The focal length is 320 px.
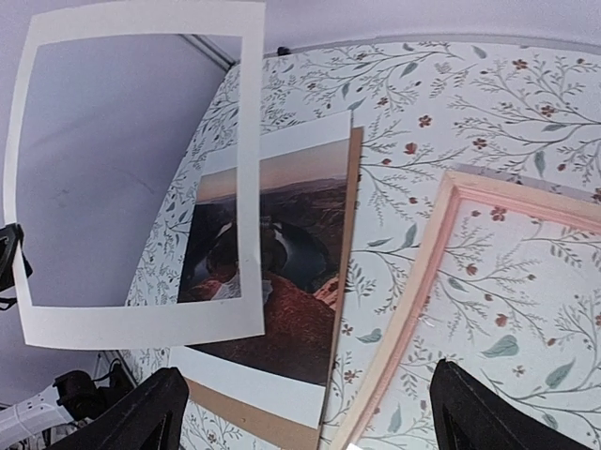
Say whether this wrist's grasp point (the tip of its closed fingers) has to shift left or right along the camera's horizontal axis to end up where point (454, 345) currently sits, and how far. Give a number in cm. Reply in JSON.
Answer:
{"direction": "right", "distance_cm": 13.7}

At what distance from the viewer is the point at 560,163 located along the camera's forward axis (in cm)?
23.9

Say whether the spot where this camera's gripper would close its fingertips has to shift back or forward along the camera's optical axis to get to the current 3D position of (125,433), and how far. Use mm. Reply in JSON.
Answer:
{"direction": "back", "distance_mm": 38}

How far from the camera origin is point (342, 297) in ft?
1.10

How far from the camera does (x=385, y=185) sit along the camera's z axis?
1.152ft

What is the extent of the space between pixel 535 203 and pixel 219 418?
1.502 ft

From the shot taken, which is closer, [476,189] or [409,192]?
[476,189]

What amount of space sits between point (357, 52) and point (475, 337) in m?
0.43

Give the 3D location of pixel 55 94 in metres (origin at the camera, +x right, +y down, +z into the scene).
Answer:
(-0.482, -0.253, 0.462)

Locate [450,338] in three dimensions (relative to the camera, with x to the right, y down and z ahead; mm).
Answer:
(135, 106, 259)

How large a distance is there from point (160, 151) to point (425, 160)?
572mm

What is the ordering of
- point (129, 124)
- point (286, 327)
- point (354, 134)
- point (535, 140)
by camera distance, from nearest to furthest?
point (535, 140)
point (286, 327)
point (354, 134)
point (129, 124)

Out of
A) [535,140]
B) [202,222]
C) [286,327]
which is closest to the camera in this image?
[535,140]

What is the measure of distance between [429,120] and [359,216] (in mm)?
141

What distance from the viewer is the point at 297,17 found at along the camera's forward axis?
1.547 feet

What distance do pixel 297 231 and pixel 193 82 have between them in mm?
509

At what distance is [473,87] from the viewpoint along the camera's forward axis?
0.32 m

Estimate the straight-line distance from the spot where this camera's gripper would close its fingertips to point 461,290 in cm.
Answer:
22.7

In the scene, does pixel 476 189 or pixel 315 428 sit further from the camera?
pixel 315 428

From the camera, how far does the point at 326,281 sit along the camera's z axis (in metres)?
0.35

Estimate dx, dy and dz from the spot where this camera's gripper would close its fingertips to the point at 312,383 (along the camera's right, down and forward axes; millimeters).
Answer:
(9, 122, 225)

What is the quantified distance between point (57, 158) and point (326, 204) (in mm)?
538

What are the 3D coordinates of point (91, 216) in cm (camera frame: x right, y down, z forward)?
(-44.5, -1.6, 57.6)

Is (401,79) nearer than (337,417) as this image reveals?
No

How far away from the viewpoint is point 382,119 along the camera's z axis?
38.1cm

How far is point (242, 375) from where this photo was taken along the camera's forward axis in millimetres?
375

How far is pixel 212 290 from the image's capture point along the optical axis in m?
0.46
